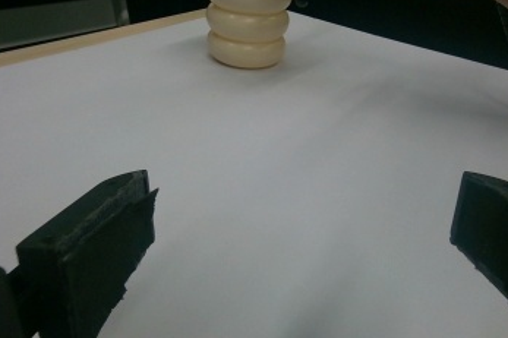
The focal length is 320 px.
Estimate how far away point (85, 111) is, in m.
0.289
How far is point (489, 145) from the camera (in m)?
0.317
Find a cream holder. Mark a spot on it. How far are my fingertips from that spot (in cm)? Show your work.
Where the fingertips would meet: at (302, 180), depth ≈ 11.2 cm
Cream holder: at (246, 10), depth ≈ 34.9 cm
Forward = object depth - fingertip depth = 34.9 - 11.2 = 23.7 cm
Right of the fingertips ≈ -3.9 cm
Down from the fingertips ≈ -17.3 cm
Total distance = √(forward² + right² + down²) = √(23.7² + (-3.9)² + (-17.3)²) = 29.6 cm
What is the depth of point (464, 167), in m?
0.283
